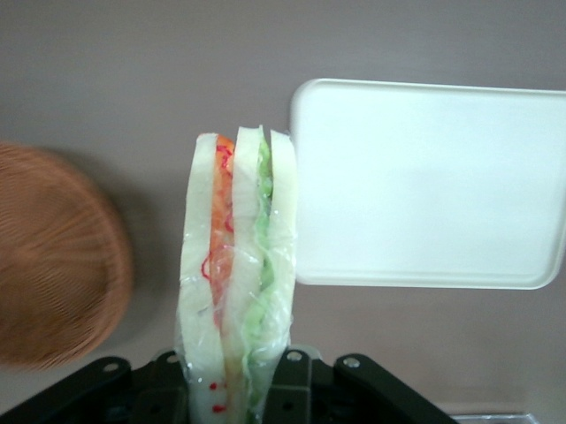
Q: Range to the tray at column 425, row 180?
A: approximately 17.3 in
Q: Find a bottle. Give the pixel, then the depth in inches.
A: no bottle in this image
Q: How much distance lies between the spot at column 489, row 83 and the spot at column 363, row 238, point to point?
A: approximately 9.7 in
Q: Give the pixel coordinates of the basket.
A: column 54, row 265
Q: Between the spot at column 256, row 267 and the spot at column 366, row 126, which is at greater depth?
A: the spot at column 366, row 126
